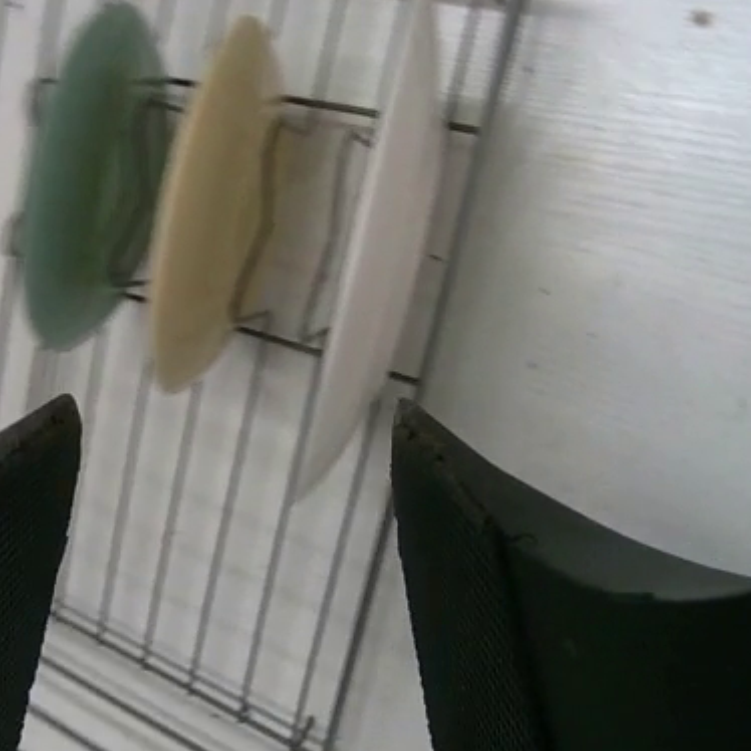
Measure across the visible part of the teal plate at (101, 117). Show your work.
Real size ≈ 14.0 cm
Edges: (72, 348), (120, 2)
Apparent size = √((120 − 72)² + (348 − 2)²) = 349 px
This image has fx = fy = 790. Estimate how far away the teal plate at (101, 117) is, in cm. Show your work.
Depth = focal length × real size ÷ apparent size = 790 × 14.0 ÷ 349 = 31.7 cm
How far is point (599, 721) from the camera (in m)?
0.06
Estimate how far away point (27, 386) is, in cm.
47.1
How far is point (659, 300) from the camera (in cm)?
31.7
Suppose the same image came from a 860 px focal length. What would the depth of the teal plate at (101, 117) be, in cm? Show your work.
Depth = focal length × real size ÷ apparent size = 860 × 14.0 ÷ 349 = 34.5 cm
